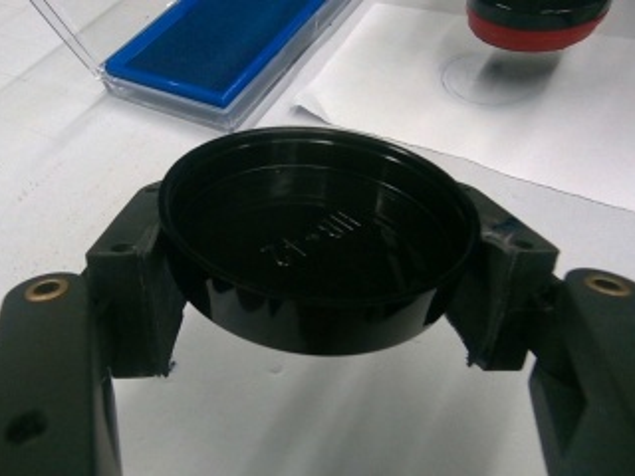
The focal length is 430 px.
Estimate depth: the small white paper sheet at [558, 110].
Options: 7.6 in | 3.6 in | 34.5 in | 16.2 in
7.6 in
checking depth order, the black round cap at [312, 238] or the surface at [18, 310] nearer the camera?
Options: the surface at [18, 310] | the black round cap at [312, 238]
the surface at [18, 310]
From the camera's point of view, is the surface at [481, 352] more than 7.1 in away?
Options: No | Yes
No
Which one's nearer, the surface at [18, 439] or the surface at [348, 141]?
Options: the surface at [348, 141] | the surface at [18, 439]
the surface at [18, 439]
